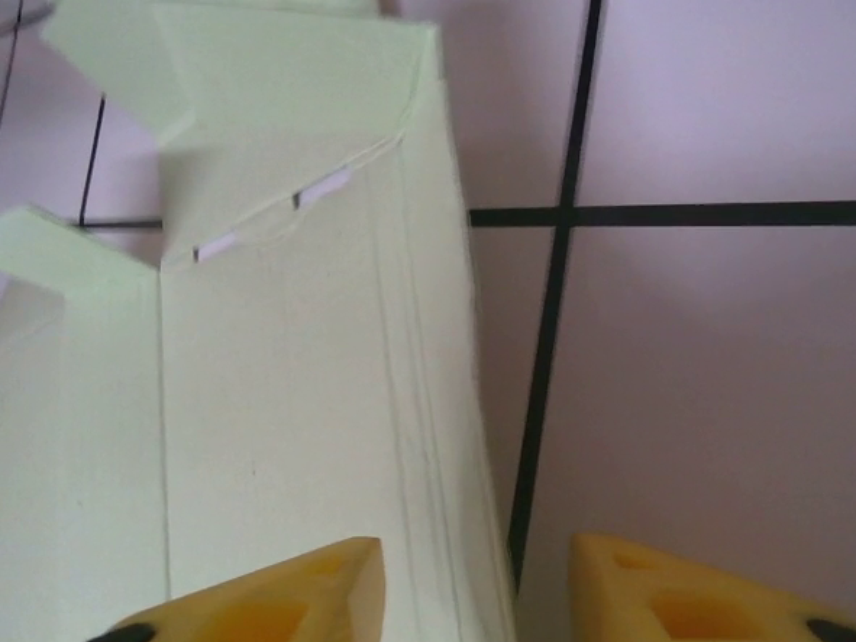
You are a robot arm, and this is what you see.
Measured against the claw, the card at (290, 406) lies left.
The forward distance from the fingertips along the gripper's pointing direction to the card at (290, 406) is 2.2 in.
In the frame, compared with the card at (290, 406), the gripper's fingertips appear lower.
